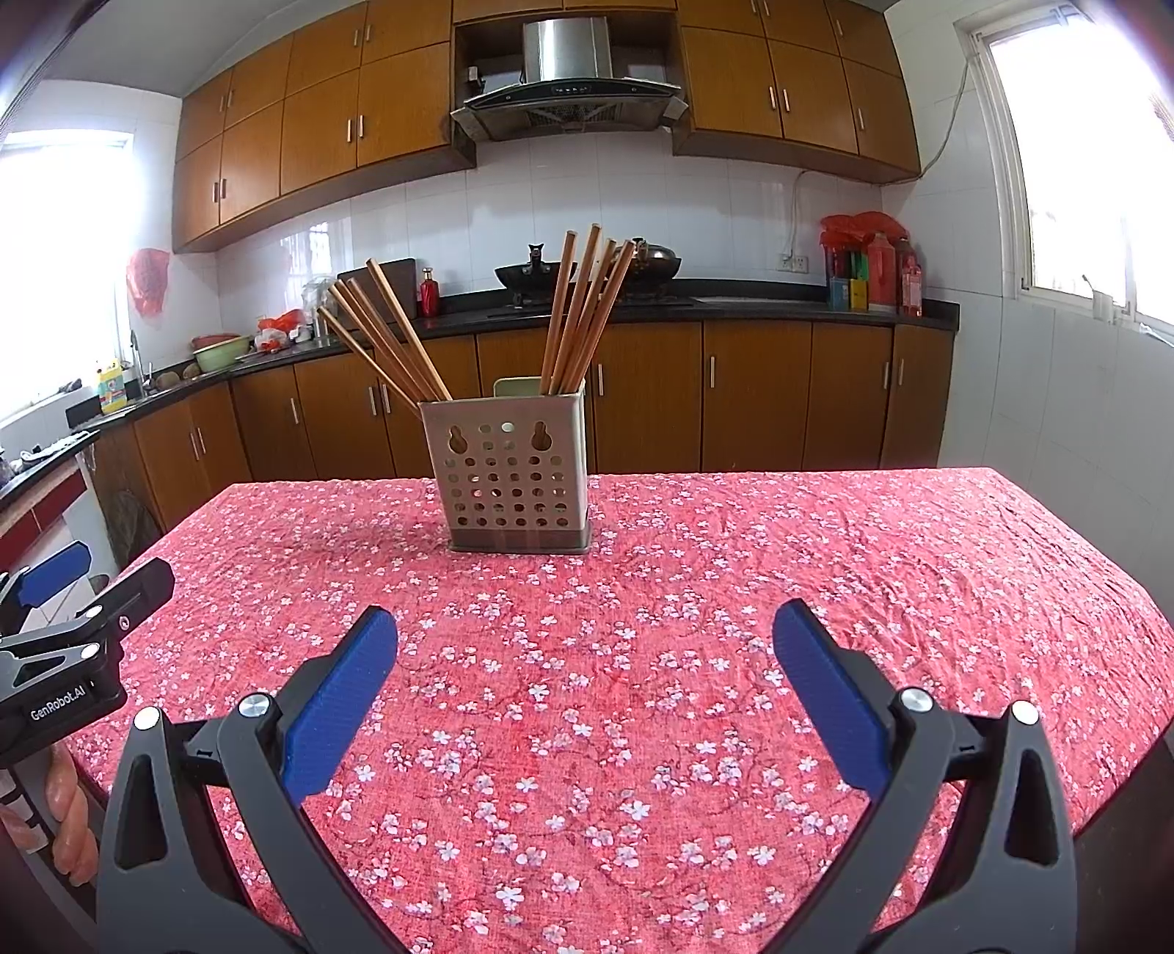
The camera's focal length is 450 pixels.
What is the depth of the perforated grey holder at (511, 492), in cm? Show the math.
Real size ≈ 15.5 cm
Edge pixels: (501, 379), (510, 553)
Size in pixels = √((510 − 501)² + (553 − 379)²) = 174 px
Distance from the camera = focal length × real size / size in pixels = 450 × 15.5 / 174 = 40.1 cm
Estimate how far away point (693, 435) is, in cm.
156.1
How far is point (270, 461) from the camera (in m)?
1.591
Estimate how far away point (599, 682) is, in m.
0.257
